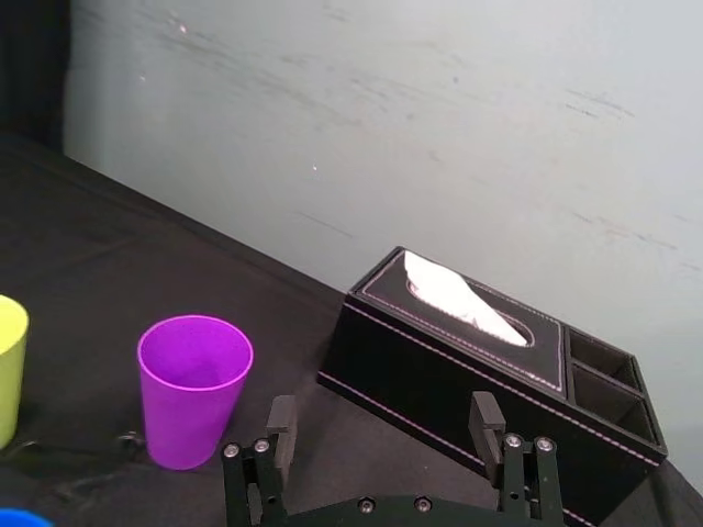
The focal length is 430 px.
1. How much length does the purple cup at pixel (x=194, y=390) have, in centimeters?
9 cm
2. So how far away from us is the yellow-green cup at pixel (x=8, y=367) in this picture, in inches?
9 in
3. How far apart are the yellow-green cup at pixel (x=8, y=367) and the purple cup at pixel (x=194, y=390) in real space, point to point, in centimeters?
9 cm
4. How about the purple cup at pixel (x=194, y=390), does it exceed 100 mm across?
no
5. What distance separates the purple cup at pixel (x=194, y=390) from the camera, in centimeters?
23 cm
